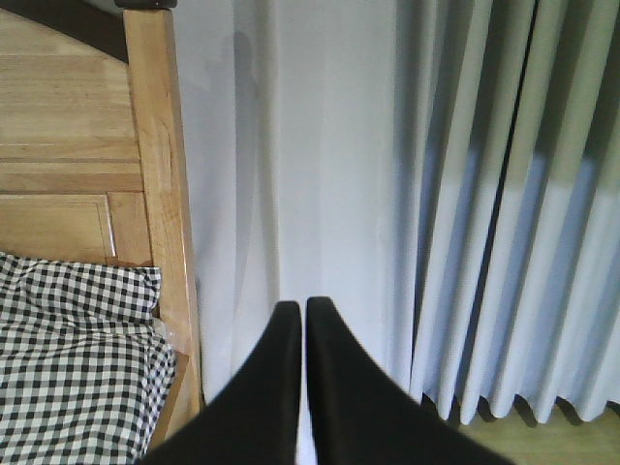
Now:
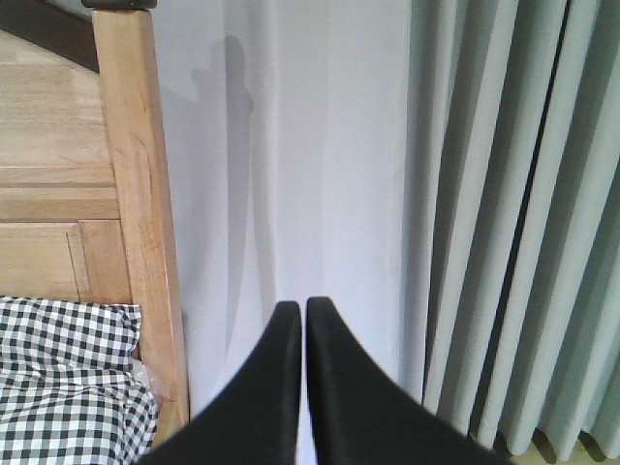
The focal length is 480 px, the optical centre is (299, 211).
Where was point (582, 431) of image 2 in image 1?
[559, 397]
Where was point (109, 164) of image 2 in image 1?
[135, 142]
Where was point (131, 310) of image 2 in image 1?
[152, 272]
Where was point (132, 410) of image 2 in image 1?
[154, 356]
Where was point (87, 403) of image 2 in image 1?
[118, 345]
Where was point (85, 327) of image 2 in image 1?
[112, 286]
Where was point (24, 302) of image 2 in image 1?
[59, 264]
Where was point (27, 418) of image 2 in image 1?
[68, 355]
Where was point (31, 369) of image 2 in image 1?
[67, 320]
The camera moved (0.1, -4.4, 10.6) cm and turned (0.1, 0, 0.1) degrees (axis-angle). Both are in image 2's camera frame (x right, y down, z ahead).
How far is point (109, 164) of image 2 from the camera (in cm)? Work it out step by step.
Match in image 1: (135, 142)
Lens distortion: small
With the camera's turn undone = (135, 142) rotated by (-0.1, 0, -0.1) degrees = (135, 143)
Disparity in x = 135 - 109 = 26 px
Pixels from centre = 135 - 299 = -164 px
Depth = (focal length × move right - pixels from centre × move ahead) / disparity = (480 × 0.1 - (-164) × 10.6) / 26 = (48 - (-1738.4)) / 26 = 1786.4 / 26 = 68.7 cm
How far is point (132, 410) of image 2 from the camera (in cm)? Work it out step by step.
Match in image 1: (154, 356)
Lens distortion: small
With the camera's turn undone = (154, 356) rotated by (-0.1, 0, -0.1) degrees = (154, 357)
Disparity in y = 357 - 410 = -53 px
Pixels from centre = 357 - 211 = 146 px
Depth = (focal length × move down - pixels from centre × move ahead) / disparity = (480 × (-4.4) - 146 × 10.6) / (-53) = (-2112 - 1547.6) / (-53) = -3659.6 / (-53) = 69.0 cm
